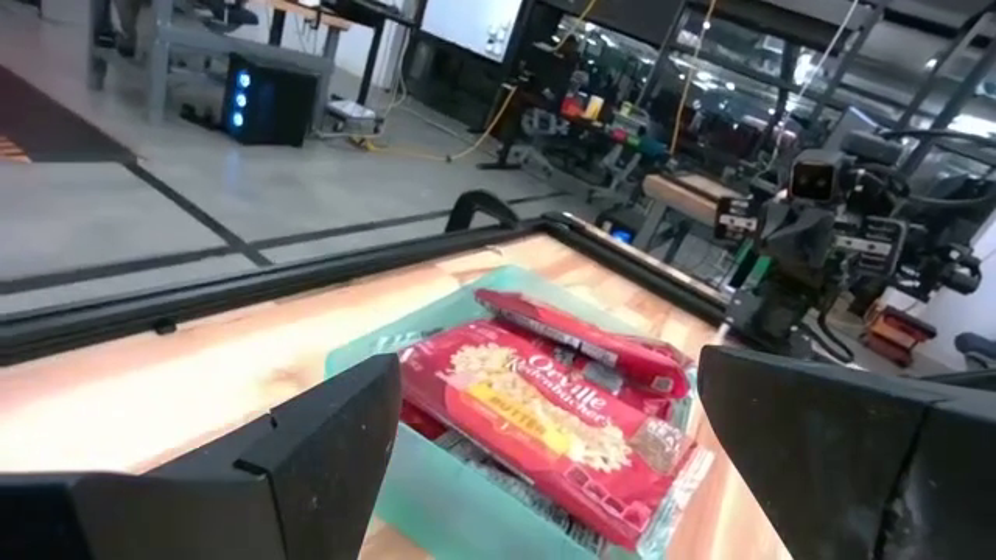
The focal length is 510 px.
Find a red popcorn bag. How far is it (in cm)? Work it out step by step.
Location: (599, 456)
Edges: (433, 338), (664, 499)
Span in the image = sqrt((664 - 433)**2 + (499 - 338)**2) = 282 px
Actual span ~ 15.3 cm
Depth = focal length * actual span / span in the image = 510 * 15.3 / 282 = 27.7 cm
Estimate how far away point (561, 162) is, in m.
3.653
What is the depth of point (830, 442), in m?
0.067
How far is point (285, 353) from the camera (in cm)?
36.0
